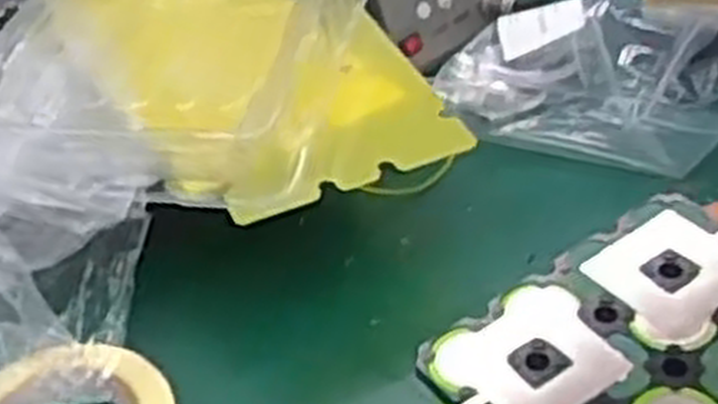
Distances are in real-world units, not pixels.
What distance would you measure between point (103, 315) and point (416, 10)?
1.088 ft

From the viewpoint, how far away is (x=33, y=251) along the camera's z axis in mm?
570

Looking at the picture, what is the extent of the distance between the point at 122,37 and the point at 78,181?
133mm

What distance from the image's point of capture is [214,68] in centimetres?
63.8

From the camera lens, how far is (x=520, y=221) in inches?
26.88

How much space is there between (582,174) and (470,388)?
326mm

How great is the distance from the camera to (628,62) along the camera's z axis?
702 millimetres

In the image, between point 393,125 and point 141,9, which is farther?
point 141,9

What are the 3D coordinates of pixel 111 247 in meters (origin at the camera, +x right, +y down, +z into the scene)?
(-0.129, 0.024, 0.590)

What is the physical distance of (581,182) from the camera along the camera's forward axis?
2.307ft

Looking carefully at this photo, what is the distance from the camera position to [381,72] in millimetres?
660

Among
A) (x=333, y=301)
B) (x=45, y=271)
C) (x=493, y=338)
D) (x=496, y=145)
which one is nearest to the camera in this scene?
(x=493, y=338)

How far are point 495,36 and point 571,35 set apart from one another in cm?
6.7

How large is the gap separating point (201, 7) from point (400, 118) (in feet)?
0.507

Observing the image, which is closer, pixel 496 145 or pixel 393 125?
pixel 393 125

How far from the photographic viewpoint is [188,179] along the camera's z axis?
568 mm

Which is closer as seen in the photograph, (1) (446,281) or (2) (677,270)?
(2) (677,270)

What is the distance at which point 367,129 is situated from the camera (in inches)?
24.58

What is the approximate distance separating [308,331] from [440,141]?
0.422 ft

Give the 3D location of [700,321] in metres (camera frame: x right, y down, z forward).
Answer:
(0.127, 0.045, 0.421)

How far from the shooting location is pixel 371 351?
61.5 centimetres

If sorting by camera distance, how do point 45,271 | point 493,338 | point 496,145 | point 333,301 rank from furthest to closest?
point 496,145 > point 333,301 > point 45,271 > point 493,338

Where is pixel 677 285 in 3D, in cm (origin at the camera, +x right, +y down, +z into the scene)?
(12.2, 3.2, 43.2)
